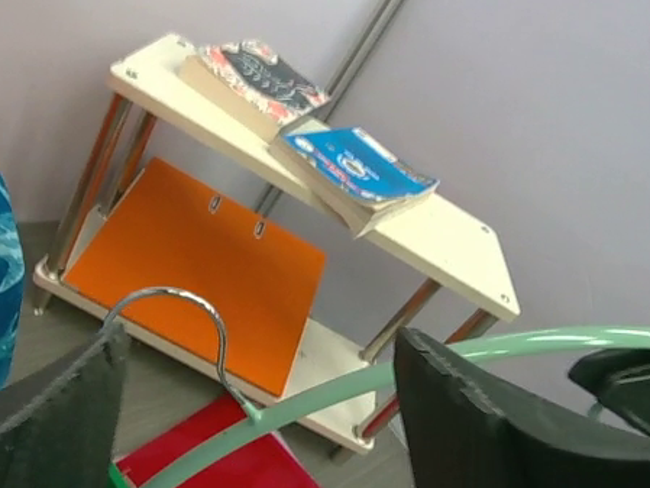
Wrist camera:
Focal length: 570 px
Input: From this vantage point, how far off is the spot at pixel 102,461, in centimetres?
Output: 12.0 centimetres
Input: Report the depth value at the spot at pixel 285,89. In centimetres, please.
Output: 71.6 centimetres
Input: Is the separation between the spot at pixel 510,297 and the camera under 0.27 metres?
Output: no
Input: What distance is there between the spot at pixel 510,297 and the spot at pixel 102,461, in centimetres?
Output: 60.3 centimetres
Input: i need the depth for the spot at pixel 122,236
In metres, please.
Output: 0.759 metres
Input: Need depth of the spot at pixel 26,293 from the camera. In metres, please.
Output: 0.720 metres
